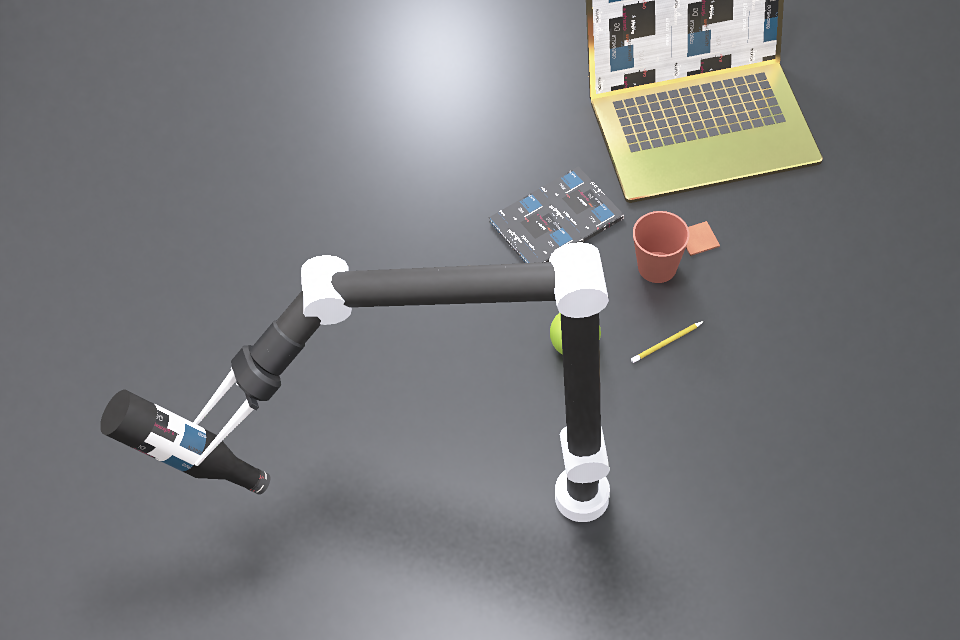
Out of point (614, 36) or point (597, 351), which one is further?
point (614, 36)

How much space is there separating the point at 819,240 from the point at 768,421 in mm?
341

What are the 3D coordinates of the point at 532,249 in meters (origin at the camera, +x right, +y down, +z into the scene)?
(0.082, -0.110, 2.429)

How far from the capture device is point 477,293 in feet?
5.845

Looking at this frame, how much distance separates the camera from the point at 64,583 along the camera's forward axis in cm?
215.4

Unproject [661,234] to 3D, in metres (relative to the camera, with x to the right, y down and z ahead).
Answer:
(0.279, -0.131, 2.399)

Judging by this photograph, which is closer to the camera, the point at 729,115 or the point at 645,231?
the point at 645,231

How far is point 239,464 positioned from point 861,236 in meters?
1.057

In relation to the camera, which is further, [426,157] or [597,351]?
[426,157]

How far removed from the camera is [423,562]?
2.156 m

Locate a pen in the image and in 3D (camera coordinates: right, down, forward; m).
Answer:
(665, 342), at (0.277, 0.034, 2.332)

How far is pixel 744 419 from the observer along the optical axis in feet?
7.429

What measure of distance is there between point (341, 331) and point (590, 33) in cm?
63.0

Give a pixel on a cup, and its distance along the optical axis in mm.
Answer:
(659,245), 2417 mm

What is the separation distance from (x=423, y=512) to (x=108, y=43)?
3.519 feet

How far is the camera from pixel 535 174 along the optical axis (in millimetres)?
2525

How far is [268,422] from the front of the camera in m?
2.285

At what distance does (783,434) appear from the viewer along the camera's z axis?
2.249 m

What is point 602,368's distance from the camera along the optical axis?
2319mm
